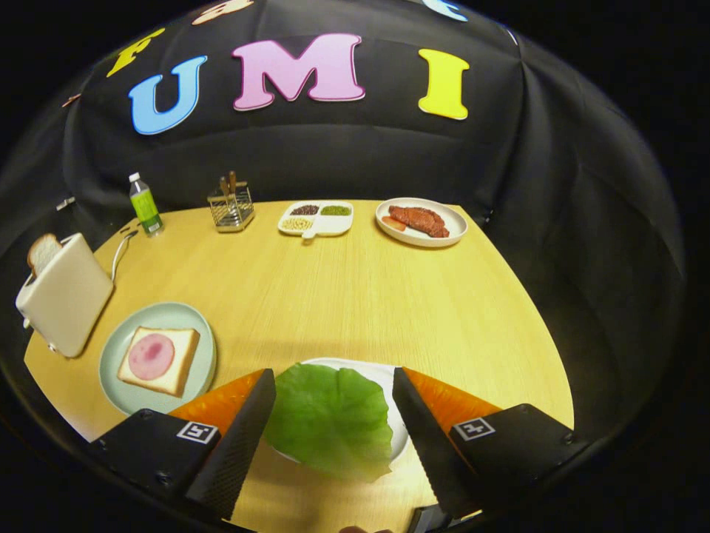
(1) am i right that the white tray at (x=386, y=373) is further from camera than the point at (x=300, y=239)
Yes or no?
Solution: No.
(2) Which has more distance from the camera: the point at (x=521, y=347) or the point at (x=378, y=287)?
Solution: I think the point at (x=378, y=287).
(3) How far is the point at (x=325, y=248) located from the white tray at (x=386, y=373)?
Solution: About 11.3 inches, straight-line.
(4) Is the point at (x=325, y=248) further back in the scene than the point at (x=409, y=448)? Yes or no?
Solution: Yes.
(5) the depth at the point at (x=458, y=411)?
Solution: Depth: 3.3 inches.
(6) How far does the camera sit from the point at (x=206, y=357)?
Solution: It's about 9.0 inches away.
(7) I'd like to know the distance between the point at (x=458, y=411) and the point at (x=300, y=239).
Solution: They're about 17.4 inches apart.
